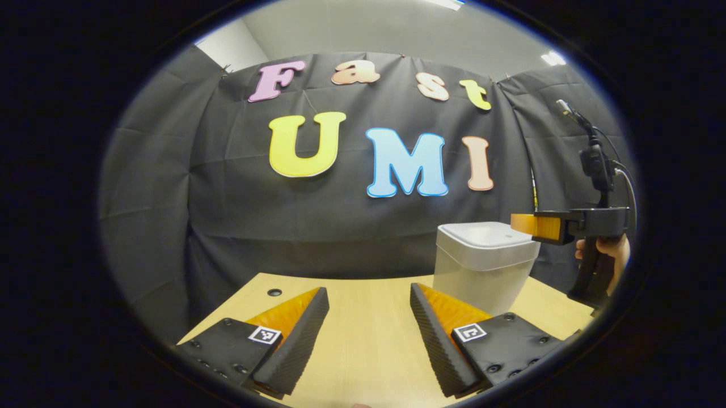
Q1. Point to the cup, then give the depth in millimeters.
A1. The camera can't see the cup from here.

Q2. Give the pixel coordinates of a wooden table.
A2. (368, 345)

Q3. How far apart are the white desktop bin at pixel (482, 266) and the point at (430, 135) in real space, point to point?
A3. I'd say 710 millimeters.

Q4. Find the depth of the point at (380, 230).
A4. Around 722 millimeters.

